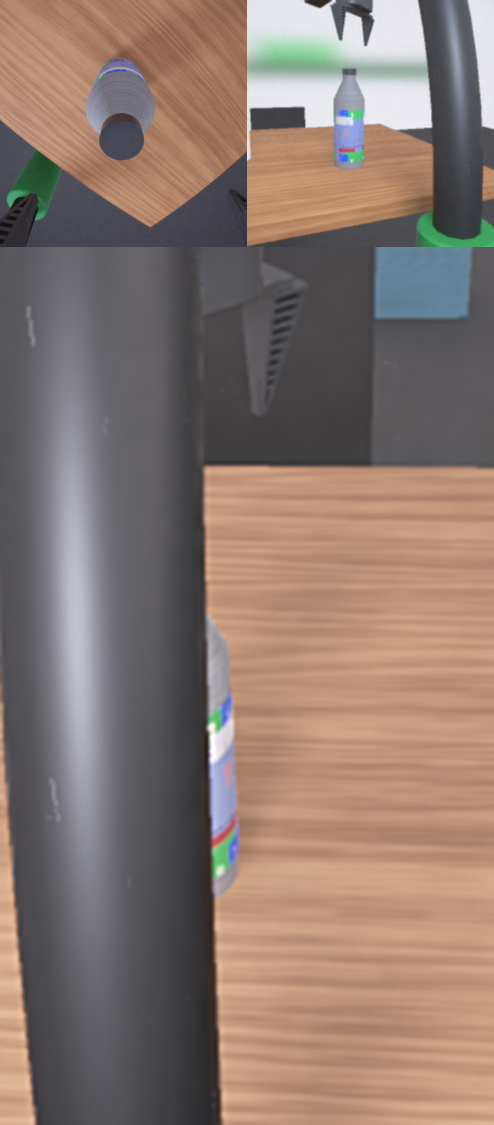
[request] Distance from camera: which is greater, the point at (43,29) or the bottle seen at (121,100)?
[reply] point at (43,29)
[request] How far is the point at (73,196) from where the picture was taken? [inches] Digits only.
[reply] 62.1
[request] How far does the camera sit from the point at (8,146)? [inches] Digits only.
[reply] 55.2
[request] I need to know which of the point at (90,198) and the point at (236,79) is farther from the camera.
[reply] point at (90,198)
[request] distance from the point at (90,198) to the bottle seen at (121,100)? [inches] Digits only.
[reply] 60.9
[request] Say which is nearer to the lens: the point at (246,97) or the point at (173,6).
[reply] point at (173,6)
